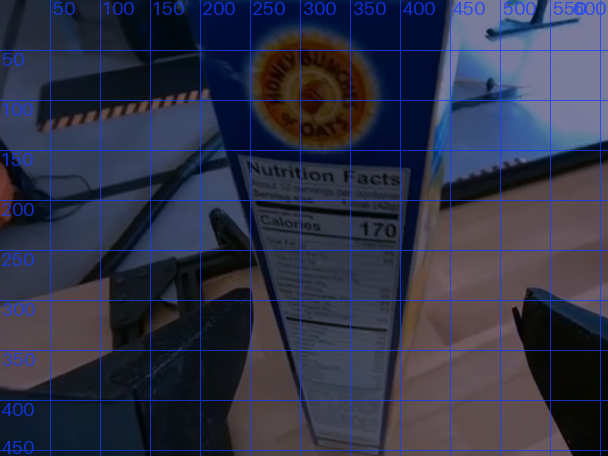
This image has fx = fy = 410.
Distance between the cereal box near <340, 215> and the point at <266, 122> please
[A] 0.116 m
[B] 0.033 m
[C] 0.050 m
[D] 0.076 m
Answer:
B
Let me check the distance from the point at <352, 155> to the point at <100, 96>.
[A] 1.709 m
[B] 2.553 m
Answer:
B
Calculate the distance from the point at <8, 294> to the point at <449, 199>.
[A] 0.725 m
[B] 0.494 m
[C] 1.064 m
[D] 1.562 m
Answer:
D
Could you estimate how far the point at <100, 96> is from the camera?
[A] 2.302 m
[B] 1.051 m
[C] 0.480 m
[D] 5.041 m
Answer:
A
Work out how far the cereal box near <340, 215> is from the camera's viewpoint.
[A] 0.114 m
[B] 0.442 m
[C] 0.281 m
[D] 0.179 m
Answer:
A
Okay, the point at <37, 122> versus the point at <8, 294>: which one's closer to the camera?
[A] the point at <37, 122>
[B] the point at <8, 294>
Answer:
B
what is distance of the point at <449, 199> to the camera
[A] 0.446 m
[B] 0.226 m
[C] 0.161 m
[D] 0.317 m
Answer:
A
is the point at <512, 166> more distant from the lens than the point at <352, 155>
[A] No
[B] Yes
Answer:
B
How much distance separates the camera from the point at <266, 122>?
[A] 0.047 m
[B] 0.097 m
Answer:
B
